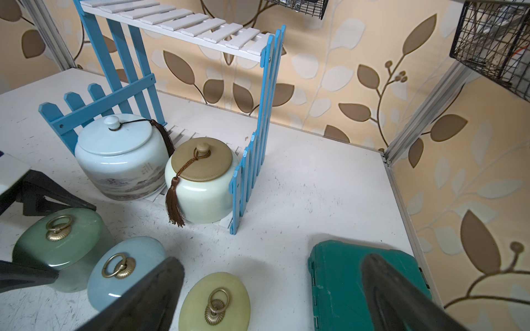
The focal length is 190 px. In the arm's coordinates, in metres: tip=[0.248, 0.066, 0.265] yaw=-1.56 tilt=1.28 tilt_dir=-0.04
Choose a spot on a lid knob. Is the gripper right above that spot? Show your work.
Lid knob: at (111, 120)
Spot straight below the gripper: (247, 325)
Error right in the picture ~ -0.240 m
Error up in the picture ~ 0.219 m
Picture right, in the arm's axes = (cos(yaw), sin(yaw)) = (cos(-1.56), sin(-1.56)) = (0.011, -1.000)
Picture up, in the arm's axes = (-sin(yaw), cos(yaw)) = (1.000, 0.011)
Move = error right * picture right + error up * picture up = -0.240 * (0.011, -1.000) + 0.219 * (1.000, 0.011) = (0.216, 0.242) m
New position = tip + move = (0.248, 0.066) + (0.216, 0.242) = (0.464, 0.308) m
Distance to move = sqrt(0.216**2 + 0.242**2) = 0.324 m
Lined up (within 0.02 m)? 0.324 >= 0.02, so no
